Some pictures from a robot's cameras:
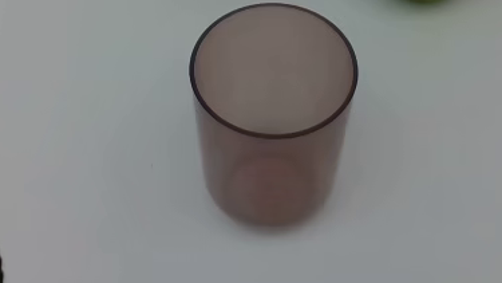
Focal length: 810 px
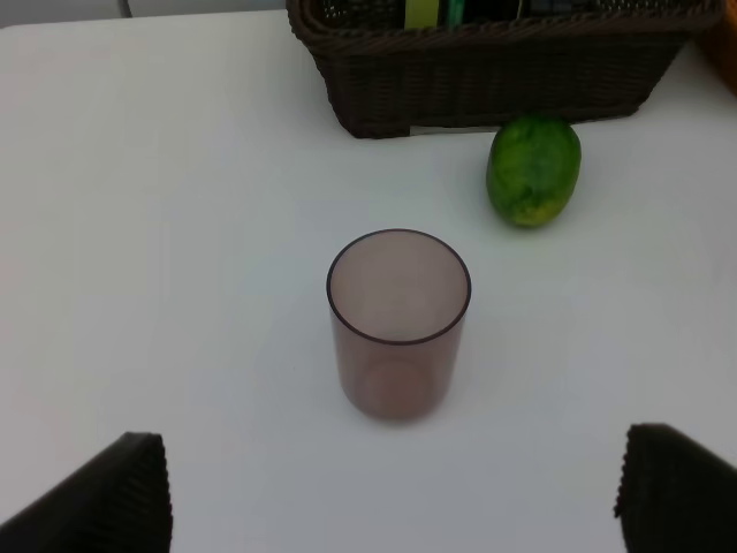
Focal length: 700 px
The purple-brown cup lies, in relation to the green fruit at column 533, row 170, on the left side of it in the image.
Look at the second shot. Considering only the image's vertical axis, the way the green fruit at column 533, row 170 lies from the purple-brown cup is up.
